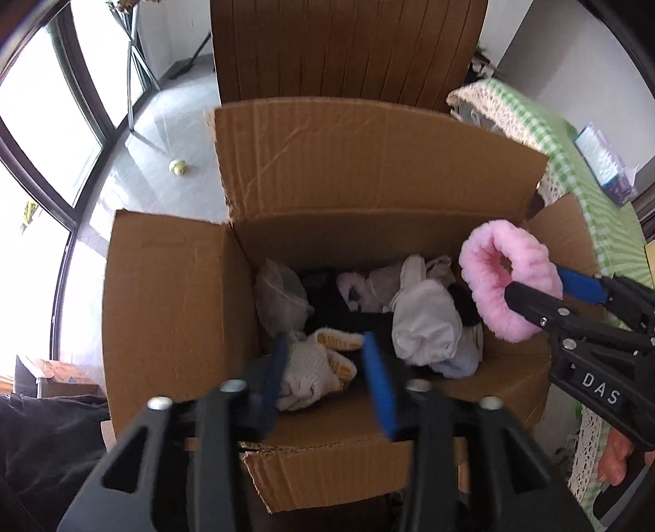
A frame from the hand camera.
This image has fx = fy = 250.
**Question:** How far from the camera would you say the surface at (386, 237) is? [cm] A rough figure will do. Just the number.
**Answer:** 24

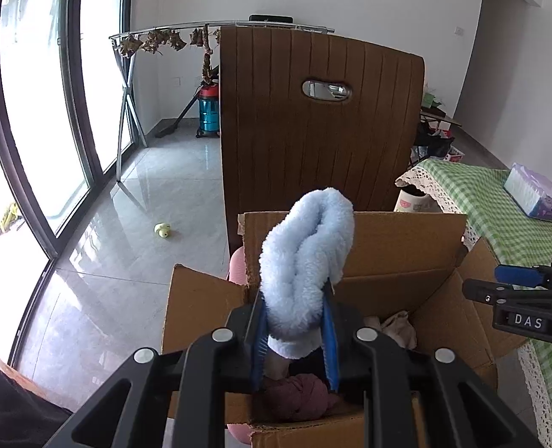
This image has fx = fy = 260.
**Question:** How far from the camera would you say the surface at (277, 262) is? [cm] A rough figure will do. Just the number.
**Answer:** 12

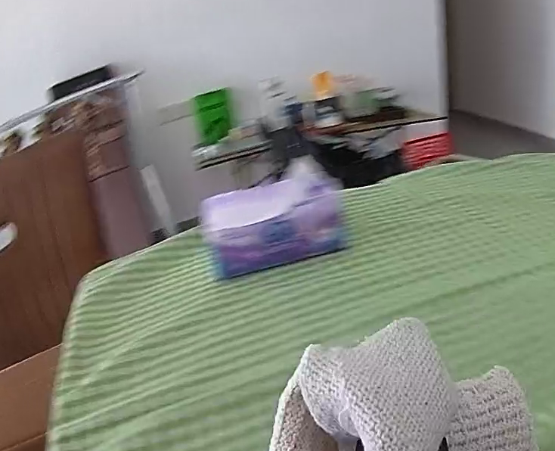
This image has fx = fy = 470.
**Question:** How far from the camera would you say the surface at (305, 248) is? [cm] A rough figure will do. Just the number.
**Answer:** 47

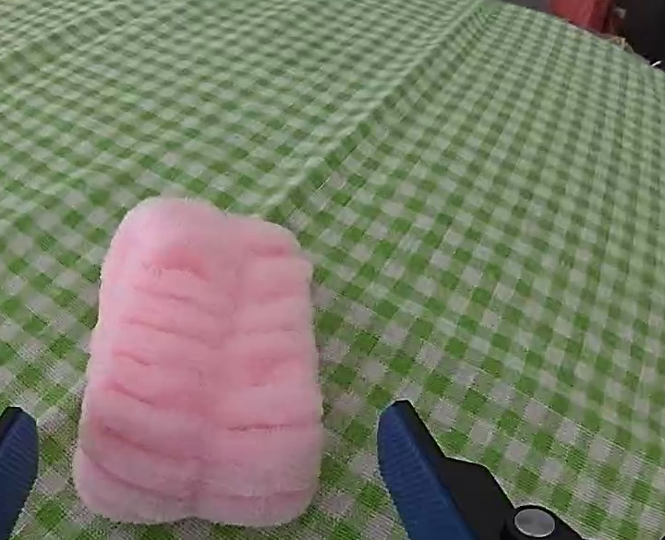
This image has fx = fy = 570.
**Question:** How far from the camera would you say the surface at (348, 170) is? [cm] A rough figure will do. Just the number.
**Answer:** 24

